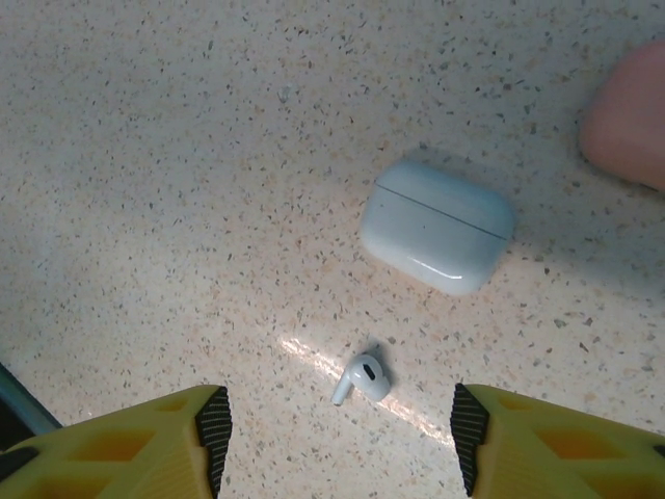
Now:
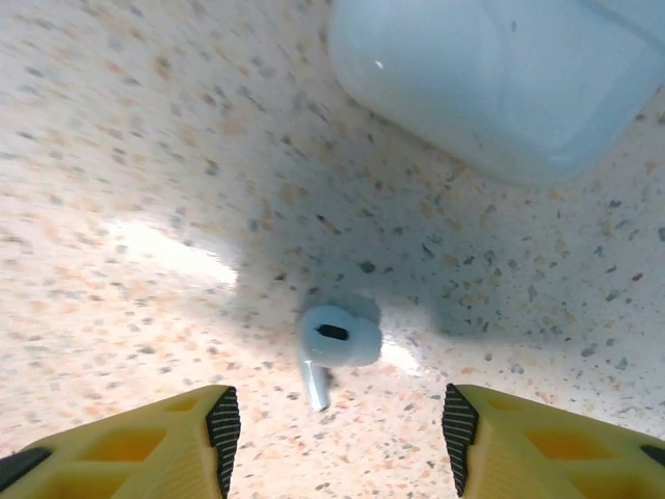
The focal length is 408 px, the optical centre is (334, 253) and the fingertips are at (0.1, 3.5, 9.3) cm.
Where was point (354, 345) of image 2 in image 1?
[374, 386]
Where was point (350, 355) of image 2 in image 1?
[370, 388]
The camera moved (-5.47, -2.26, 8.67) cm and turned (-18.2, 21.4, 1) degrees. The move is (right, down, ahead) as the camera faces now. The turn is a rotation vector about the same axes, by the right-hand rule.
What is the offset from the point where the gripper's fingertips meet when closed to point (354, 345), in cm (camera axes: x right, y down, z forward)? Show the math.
Match in image 1: (374, 386)
Lens distortion: small
Corrected for the turn = (374, 386) rotated by (18.2, -21.4, -1) degrees = (220, 253)
Parallax in x = 220 - 354 = -134 px
Pixels from centre = 220 - 334 = -114 px
Depth = (focal length * move right - pixels from centre * move ahead) / parallax = (408 * (-5.47) - (-114) * 8.67) / (-134) = (-2231.76 - (-988.38)) / (-134) = -1243.38 / (-134) = 9.3 cm
Right of the camera = (x - centre x) * depth / focal length = (354 - 334) * 9.3 / 408 = 0.5 cm
Down from the camera = (y - centre y) * depth / focal length = (345 - 253) * 9.3 / 408 = 2.1 cm
From the fingertips = (right, down, depth) - fingertips = (0.5, 2.1, 9.3) - (0.1, 3.5, 9.3) = (0.4, -1.4, 0.0) cm
If I closed now, would that point be between the fingertips? maybe
